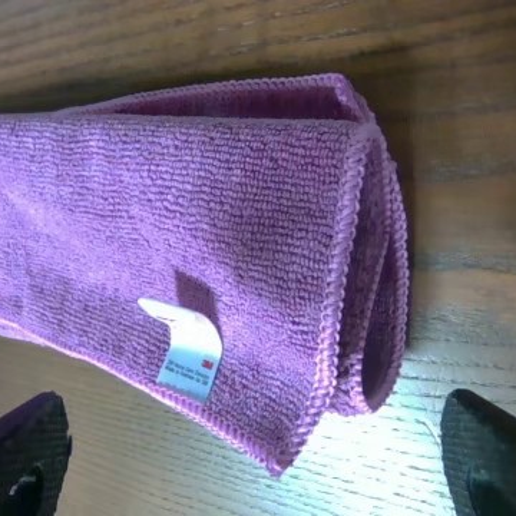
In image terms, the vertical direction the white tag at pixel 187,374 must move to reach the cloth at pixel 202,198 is up.
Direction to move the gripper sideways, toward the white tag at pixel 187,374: left.
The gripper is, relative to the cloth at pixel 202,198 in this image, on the right.
